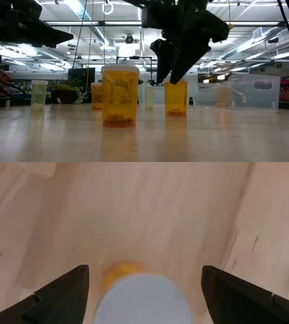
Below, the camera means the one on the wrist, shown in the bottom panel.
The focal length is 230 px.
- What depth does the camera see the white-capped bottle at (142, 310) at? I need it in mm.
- 97 millimeters.
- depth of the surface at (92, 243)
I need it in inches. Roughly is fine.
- 6 inches.
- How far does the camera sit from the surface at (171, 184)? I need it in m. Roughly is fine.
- 0.17 meters.
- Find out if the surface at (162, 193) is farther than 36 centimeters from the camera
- No.
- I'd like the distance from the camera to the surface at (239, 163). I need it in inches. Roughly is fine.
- 7 inches.
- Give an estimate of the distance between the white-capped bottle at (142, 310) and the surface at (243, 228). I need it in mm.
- 120 millimeters.
